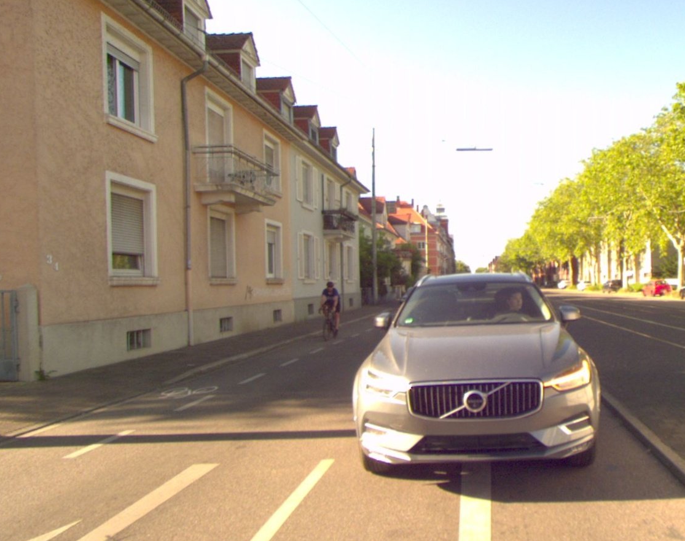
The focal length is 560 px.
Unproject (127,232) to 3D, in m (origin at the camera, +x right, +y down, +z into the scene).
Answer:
(-4.35, -0.79, 13.45)

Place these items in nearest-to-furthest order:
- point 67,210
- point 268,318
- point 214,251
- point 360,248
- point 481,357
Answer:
point 481,357 < point 67,210 < point 214,251 < point 268,318 < point 360,248

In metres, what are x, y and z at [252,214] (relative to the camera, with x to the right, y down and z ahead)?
(-2.48, -1.68, 18.39)

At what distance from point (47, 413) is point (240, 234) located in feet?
33.2

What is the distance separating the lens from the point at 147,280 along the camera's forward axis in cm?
1389

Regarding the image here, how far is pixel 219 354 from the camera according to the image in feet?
47.1

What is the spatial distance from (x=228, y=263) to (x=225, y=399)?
915 cm

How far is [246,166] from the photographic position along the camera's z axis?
19.0 meters

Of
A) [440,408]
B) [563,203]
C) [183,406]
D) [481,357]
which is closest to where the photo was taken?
[440,408]

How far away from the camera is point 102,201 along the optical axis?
40.5ft

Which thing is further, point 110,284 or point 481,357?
point 110,284

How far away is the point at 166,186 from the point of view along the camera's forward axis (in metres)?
14.5

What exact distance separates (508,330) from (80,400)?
709 cm

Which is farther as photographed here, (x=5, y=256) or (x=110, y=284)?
(x=110, y=284)

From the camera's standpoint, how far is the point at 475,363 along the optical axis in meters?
4.16

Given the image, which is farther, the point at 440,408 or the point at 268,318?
the point at 268,318

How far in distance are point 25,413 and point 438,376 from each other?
6.99 meters

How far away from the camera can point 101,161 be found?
12.4m

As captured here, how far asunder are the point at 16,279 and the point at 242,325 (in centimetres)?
808

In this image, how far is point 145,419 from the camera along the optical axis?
8.24 meters

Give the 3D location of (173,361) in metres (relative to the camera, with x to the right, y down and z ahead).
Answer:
(-3.44, 2.02, 13.31)

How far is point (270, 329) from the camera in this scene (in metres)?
20.4

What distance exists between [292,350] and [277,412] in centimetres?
760
